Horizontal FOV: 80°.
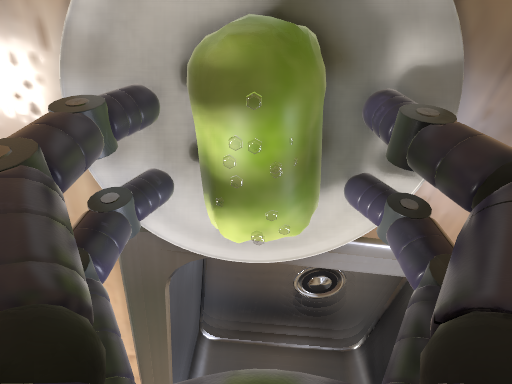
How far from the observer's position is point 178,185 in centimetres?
19.5

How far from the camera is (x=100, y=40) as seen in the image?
0.140 m

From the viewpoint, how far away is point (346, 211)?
20.1cm

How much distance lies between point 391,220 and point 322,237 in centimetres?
7.6

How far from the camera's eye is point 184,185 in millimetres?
195

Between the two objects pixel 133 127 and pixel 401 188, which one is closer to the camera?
pixel 133 127

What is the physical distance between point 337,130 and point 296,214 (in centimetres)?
6.1

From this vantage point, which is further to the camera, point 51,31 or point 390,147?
point 51,31

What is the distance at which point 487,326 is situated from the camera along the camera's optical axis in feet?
0.143

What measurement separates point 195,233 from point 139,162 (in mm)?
61

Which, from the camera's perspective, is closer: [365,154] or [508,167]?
[508,167]

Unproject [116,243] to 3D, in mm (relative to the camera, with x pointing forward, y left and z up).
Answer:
(126, 58, -21)

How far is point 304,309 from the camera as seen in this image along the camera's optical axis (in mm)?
580

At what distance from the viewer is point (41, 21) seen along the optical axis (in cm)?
14.8

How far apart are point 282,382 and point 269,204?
10.1 cm

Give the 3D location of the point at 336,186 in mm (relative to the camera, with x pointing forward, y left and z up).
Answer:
(194, -51, 4)

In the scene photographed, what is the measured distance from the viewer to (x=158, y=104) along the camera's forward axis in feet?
0.446

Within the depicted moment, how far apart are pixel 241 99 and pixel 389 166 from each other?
112mm

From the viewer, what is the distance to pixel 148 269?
25.3 cm

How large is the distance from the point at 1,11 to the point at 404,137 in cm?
19.1

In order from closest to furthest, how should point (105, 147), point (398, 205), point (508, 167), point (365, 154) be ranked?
point (508, 167)
point (105, 147)
point (398, 205)
point (365, 154)

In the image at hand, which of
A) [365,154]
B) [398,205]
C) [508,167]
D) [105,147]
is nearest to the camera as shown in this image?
[508,167]

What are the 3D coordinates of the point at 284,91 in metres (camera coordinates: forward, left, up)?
(0.107, -0.010, 0.035)
